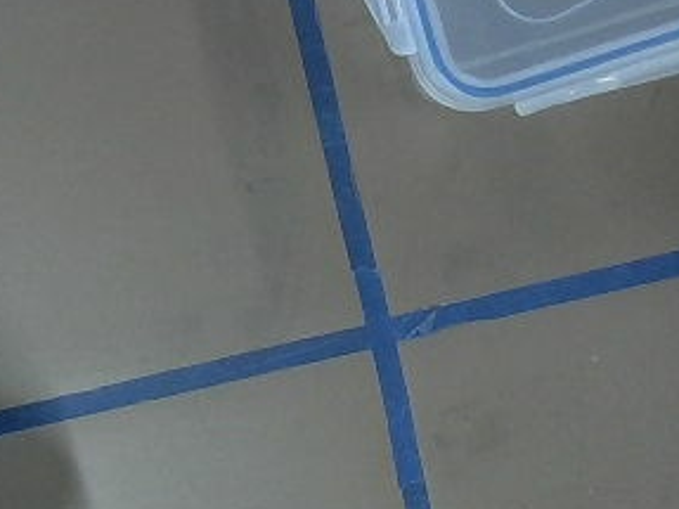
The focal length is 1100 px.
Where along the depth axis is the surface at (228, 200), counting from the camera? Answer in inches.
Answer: 17
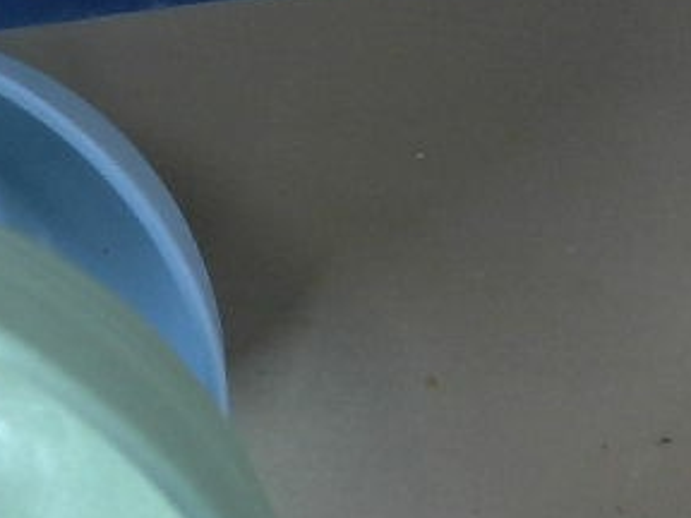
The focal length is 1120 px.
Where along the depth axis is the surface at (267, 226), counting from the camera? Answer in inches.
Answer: 9
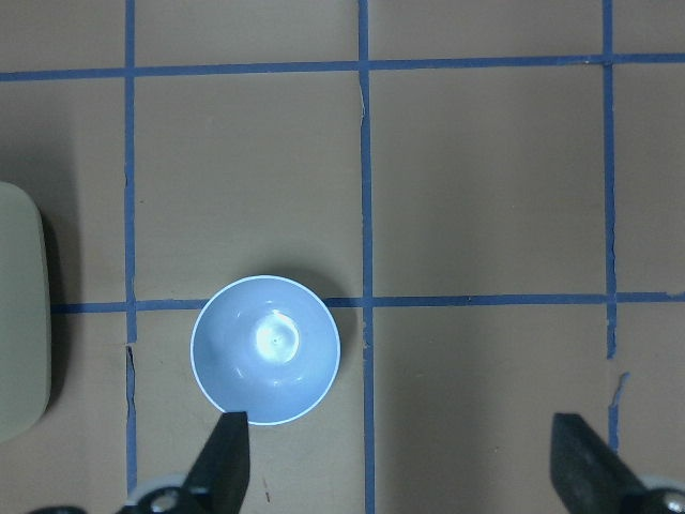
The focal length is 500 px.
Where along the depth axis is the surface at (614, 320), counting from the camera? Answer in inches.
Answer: 19
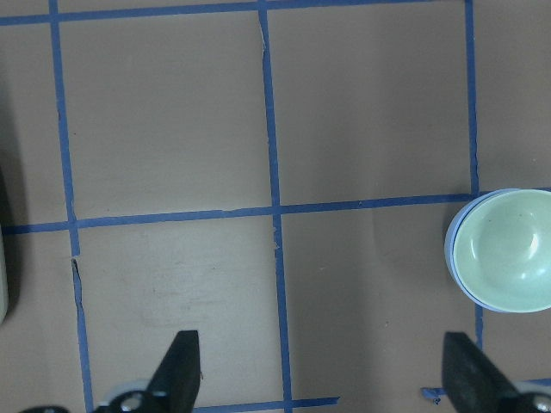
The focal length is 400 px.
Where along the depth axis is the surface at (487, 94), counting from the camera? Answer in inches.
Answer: 19
